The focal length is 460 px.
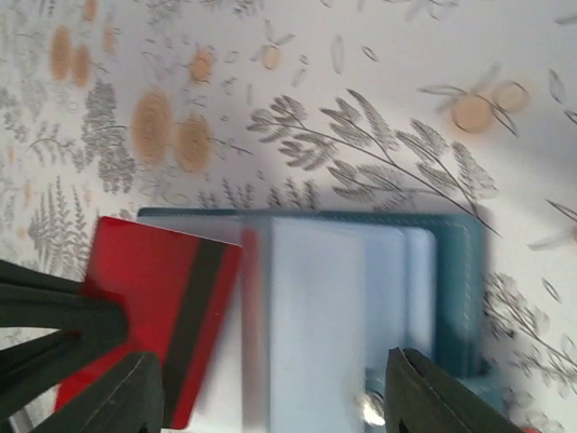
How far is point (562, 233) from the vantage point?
0.12 metres

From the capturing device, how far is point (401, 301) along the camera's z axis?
13.7 cm

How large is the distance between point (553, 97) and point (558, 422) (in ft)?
0.28

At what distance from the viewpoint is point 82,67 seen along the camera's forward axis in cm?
31.4

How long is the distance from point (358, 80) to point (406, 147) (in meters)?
0.03

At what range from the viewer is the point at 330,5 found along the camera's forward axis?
6.67 inches

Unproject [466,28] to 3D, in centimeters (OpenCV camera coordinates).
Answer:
(5.2, -5.5, 13.7)

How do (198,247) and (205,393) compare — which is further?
(205,393)

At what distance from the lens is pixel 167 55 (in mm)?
242

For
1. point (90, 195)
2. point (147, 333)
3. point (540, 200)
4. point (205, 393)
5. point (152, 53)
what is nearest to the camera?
point (540, 200)

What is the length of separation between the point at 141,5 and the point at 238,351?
19.9 cm

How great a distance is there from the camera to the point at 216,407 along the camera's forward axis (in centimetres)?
19.1

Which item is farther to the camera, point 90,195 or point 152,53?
point 90,195

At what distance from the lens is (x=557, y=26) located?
12.1cm

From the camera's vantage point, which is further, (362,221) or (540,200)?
(362,221)

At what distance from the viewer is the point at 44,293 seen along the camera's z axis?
155 mm

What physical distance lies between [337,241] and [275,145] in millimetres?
61

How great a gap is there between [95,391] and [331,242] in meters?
0.09

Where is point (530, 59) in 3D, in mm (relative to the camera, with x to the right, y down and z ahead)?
(65, -42, 126)

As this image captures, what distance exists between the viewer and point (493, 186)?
13.4cm

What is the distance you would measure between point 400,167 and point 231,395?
113 millimetres

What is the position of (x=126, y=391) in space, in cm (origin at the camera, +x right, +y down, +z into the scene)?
(-2.7, 2.9, 7.5)

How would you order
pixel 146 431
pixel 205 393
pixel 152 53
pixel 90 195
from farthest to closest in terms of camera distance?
pixel 90 195 > pixel 152 53 > pixel 205 393 > pixel 146 431
